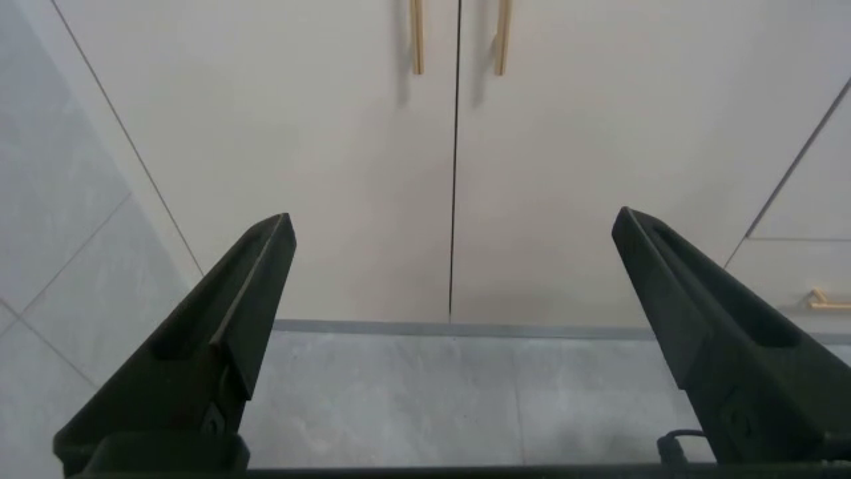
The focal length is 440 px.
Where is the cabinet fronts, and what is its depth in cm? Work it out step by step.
Pixel: (599, 135)
Endpoints: (459, 163), (790, 163)
Span in the image = 790 - 459 = 331 px
True span ≈ 37.7 cm
Depth = focal length · true span / span in the image = 440 · 37.7 / 331 = 50.1 cm
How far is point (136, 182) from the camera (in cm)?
55.7
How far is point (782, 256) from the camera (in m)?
0.591
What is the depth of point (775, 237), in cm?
56.7
